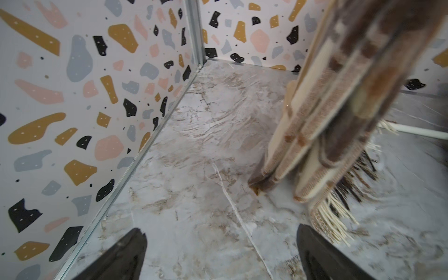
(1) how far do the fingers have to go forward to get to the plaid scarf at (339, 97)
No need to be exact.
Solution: To be level with the plaid scarf at (339, 97), the gripper must still advance 5 cm.
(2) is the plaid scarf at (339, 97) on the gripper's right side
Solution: yes
